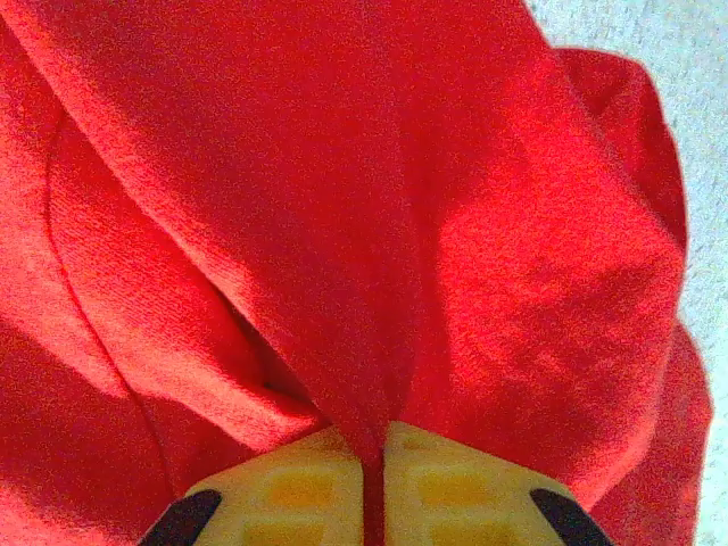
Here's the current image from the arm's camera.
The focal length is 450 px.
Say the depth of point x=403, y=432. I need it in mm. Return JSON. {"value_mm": 83}
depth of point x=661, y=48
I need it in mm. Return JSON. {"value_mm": 243}
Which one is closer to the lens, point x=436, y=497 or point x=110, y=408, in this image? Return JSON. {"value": "point x=436, y=497"}
